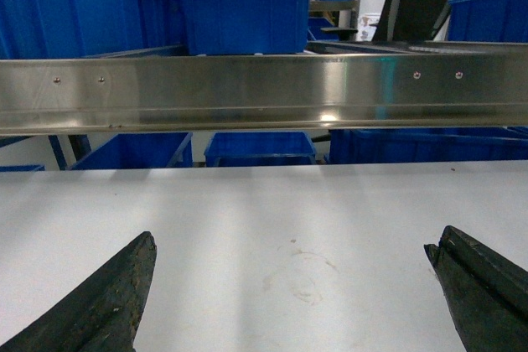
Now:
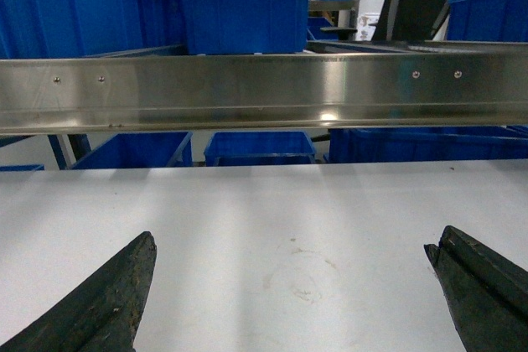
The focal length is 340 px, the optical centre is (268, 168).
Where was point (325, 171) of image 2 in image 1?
[326, 172]
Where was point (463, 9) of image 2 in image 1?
[464, 10]
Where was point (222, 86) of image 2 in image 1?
[222, 87]
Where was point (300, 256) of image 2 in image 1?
[300, 257]
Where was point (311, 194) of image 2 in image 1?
[311, 194]
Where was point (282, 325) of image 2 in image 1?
[283, 327]
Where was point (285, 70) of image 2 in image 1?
[285, 71]
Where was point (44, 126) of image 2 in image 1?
[44, 127]
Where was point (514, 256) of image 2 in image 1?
[515, 257]
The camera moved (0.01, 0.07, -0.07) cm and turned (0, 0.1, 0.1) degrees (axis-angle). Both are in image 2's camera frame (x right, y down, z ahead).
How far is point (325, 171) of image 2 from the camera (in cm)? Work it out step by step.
In image 1: (326, 172)
Lens distortion: small
Without the rotation = (326, 172) rotated by (0, -0.1, -0.1) degrees = (325, 172)
Disparity in y = 172 - 171 = 1 px, too small to triangulate
Estimated depth: about 53.2 cm
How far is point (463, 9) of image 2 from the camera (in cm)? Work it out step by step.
In image 1: (464, 10)
Lens distortion: small
Without the rotation = (464, 10) rotated by (0, -0.1, -0.1) degrees = (463, 10)
Disparity in y = 10 - 9 = 1 px, too small to triangulate
Estimated depth: about 114.9 cm
